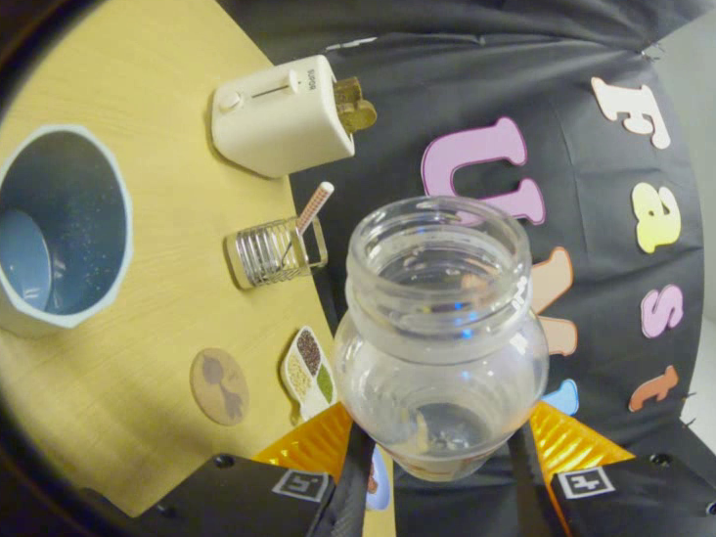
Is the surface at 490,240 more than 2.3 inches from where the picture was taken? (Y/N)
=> Y
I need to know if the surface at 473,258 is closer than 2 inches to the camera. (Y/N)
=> N
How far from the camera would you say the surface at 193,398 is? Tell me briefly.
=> The surface at 193,398 is at a depth of 9.0 inches.
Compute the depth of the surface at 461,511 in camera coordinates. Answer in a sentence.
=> The estimated depth of the surface at 461,511 from the camera is 28.8 inches.
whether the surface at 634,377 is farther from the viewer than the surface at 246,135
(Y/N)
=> Y
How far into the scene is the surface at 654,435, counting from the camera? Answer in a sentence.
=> The distance between the camera and the surface at 654,435 comes out to 25.9 inches.
